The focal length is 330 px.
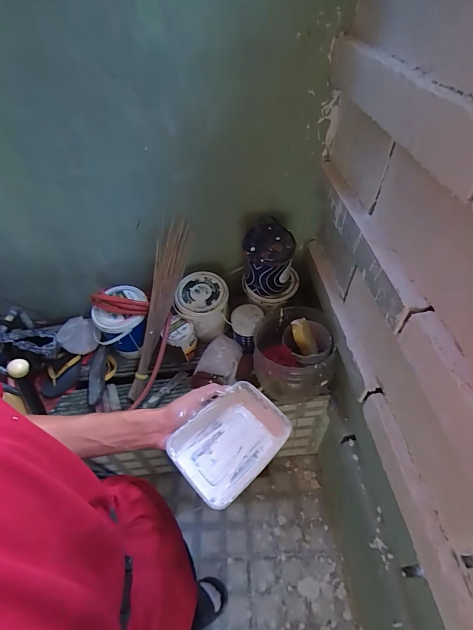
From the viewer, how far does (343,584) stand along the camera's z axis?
45.20 inches

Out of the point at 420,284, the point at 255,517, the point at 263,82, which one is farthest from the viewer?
the point at 255,517

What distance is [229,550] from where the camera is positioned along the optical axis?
1.23 meters

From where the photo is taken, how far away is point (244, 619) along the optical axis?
3.665ft

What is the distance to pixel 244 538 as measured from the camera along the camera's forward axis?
1.25 m

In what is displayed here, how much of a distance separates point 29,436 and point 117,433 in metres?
0.17

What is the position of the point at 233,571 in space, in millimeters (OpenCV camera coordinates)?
(-10, 930, 1198)

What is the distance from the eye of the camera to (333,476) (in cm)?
134.5

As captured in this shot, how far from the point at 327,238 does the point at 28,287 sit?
1011 millimetres

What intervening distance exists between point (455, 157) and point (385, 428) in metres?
0.52

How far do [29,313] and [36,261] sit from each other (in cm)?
22.4

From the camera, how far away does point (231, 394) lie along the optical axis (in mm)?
542

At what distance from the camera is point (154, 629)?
0.36 metres

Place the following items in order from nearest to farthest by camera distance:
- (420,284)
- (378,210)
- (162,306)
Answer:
(420,284) < (378,210) < (162,306)

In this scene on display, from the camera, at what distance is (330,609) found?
1.11 metres

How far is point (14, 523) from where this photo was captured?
23.2cm

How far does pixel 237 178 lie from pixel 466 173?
0.81 meters

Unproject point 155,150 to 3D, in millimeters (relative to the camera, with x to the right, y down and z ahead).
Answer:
(-209, -424, 851)

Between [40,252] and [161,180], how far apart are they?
1.616 ft

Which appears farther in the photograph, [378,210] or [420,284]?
[378,210]

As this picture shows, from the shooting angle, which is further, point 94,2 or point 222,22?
point 222,22

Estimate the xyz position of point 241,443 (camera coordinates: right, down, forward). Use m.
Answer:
(0.008, 0.195, 0.501)
